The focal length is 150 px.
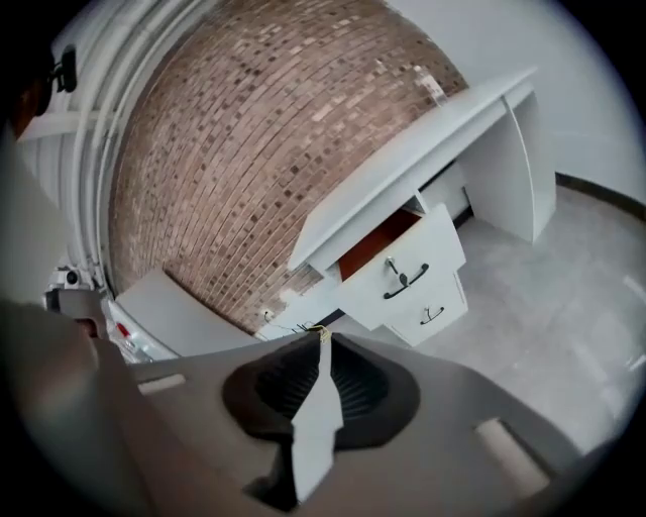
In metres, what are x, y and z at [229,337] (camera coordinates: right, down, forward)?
(-0.843, 0.734, 1.159)

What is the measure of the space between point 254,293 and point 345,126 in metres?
1.308

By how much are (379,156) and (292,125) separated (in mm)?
495

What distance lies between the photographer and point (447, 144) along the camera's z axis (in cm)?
24.6

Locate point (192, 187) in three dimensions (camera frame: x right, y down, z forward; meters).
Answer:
(-0.868, -0.460, 0.778)

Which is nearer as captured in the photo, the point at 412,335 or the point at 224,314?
the point at 412,335

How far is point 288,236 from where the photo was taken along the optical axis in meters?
0.958

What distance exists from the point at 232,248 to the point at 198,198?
1.389ft

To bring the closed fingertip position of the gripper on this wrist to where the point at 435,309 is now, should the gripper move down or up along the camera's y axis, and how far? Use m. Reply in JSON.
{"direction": "down", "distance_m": 0.164}

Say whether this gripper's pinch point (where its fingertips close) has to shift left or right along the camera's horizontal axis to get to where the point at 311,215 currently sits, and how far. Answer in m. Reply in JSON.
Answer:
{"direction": "left", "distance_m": 0.053}

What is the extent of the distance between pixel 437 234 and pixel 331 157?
0.715 metres

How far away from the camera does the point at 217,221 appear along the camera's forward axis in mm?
897

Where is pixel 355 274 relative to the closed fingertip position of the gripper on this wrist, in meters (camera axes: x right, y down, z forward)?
(0.074, -0.017, 0.201)

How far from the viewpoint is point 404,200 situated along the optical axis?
1.066ft

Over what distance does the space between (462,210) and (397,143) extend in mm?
752

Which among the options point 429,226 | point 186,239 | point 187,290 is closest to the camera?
point 429,226

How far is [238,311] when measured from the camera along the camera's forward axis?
4.195 feet

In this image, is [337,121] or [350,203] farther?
[337,121]

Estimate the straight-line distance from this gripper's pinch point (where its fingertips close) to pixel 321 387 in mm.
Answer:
1134

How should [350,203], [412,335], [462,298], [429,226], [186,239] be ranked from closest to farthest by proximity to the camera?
1. [429,226]
2. [350,203]
3. [462,298]
4. [412,335]
5. [186,239]

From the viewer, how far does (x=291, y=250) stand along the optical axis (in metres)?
1.007

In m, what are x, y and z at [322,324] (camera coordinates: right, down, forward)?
(-0.004, 0.598, 1.274)

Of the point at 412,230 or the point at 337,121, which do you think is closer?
the point at 412,230

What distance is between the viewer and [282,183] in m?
0.807

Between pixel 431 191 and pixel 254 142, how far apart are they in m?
1.037

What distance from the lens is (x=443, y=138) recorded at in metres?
0.207

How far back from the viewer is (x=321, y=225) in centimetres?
42.0
